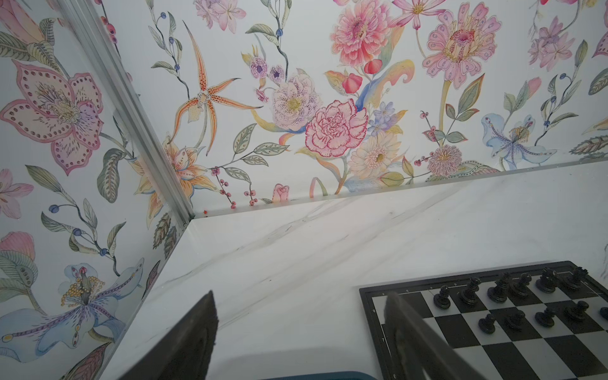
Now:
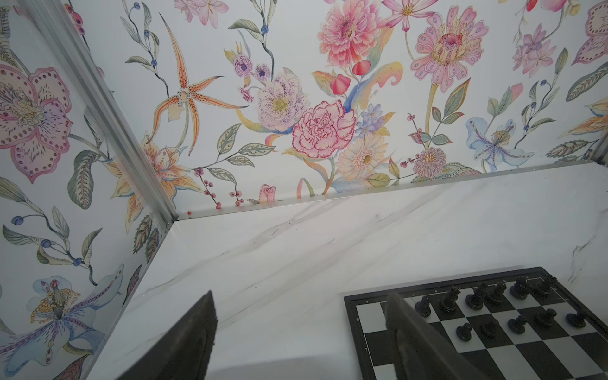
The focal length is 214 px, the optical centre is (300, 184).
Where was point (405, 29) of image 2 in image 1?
[416, 28]
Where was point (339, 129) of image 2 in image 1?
[351, 127]
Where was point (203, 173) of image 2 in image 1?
[219, 172]
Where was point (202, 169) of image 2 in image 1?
[219, 169]
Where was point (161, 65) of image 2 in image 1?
[183, 69]
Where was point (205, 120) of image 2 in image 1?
[222, 121]
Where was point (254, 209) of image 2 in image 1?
[267, 207]
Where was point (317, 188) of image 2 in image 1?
[330, 188]
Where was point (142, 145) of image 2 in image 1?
[163, 146]
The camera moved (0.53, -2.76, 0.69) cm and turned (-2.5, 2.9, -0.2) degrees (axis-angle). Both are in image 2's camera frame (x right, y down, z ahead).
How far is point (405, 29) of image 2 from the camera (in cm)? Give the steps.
Same point in image 1: (416, 28)
Lens distortion: small, but non-square pixels can throw off triangulation
Depth ~ 42.7 cm
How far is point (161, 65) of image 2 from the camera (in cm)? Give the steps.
Same point in image 1: (183, 69)
Lens distortion: small, but non-square pixels can throw off triangulation
Depth ~ 42.2 cm
